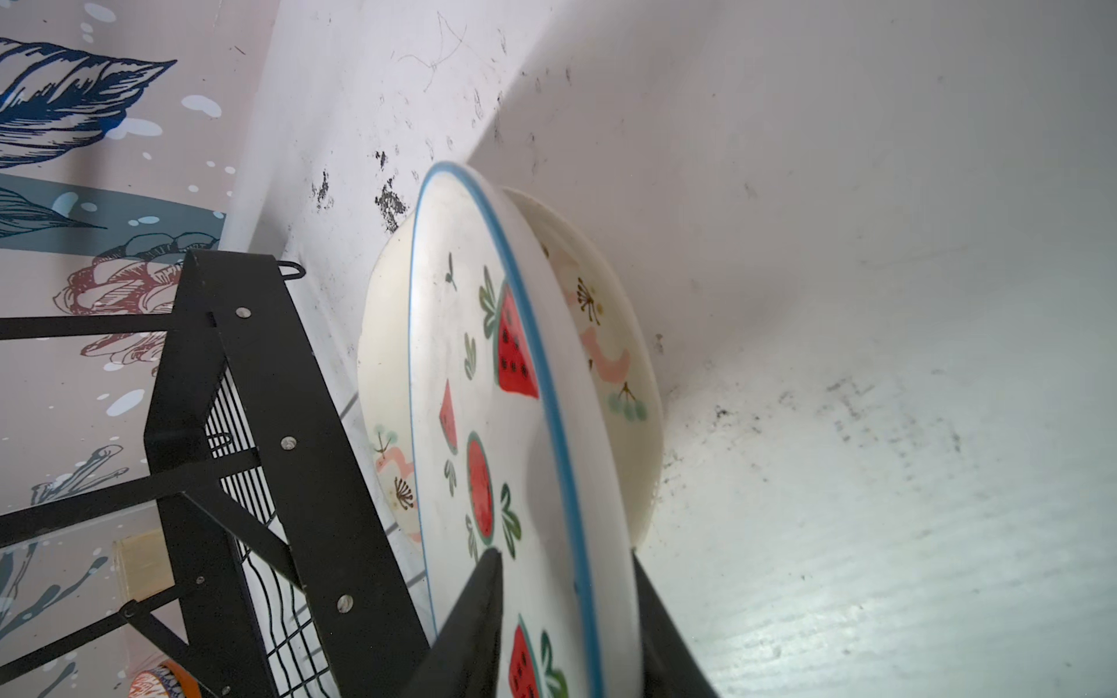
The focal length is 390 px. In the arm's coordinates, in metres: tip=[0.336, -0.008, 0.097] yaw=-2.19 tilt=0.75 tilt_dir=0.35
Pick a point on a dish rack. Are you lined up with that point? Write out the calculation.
Dish rack: at (331, 604)
Where the gripper would land, going straight down: (676, 462)
Offset right in the image ≈ -0.161 m
Offset up in the image ≈ -0.088 m
Image right, in the arm's axes = (cos(yaw), sin(yaw)) = (cos(-2.19), sin(-2.19)) = (-0.580, -0.814)
Image up, in the arm's axes = (-sin(yaw), cos(yaw)) = (0.814, -0.580)
Move = offset right × image right + offset up × image up = -0.161 × (-0.580, -0.814) + (-0.088) × (0.814, -0.580) = (0.022, 0.182) m
New position = tip + move = (0.336, -0.008) + (0.022, 0.182) = (0.358, 0.174) m
Length of the move = √(0.022² + 0.182²) = 0.183 m
Lined up (within 0.02 m)? 0.183 ≥ 0.02, so no
